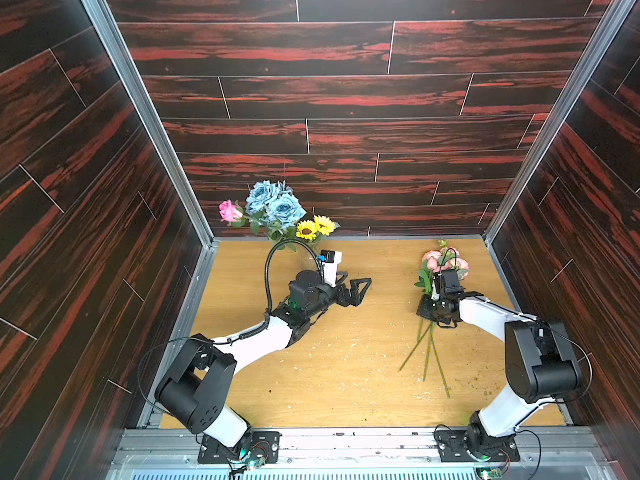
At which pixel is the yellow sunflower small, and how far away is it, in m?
(325, 225), 0.962 m
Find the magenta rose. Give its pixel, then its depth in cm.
(229, 212), 74.4 cm
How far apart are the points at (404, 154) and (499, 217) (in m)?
0.499
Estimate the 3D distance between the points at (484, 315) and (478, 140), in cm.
60.9
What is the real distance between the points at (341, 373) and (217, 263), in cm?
65.0
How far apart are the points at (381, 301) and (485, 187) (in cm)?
55.9
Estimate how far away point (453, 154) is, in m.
0.953
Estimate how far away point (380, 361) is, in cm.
90.1
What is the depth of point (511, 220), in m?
1.107
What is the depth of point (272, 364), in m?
0.902
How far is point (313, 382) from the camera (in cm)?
86.7
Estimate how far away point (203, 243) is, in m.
1.240
